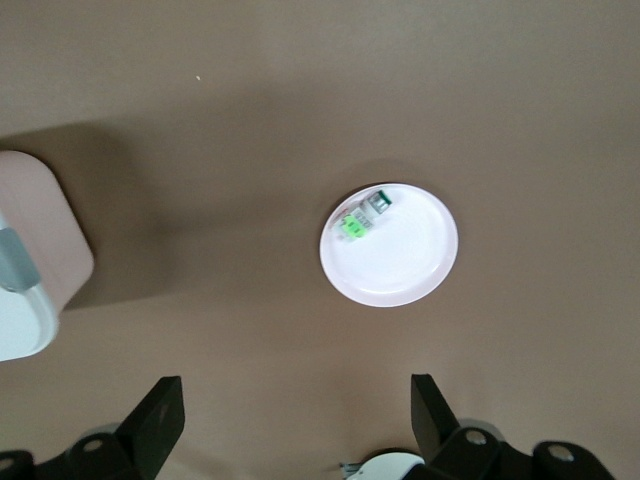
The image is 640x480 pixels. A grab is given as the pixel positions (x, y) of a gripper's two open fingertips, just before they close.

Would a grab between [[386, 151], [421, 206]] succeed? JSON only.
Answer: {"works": false, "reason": "slips"}

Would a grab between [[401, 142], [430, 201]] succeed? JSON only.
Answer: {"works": false, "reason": "finger_hits_object"}

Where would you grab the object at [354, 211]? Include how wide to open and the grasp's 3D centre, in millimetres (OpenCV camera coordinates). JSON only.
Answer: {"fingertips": [[366, 175], [369, 235]], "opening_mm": 83, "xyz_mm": [60, -46, 510]}

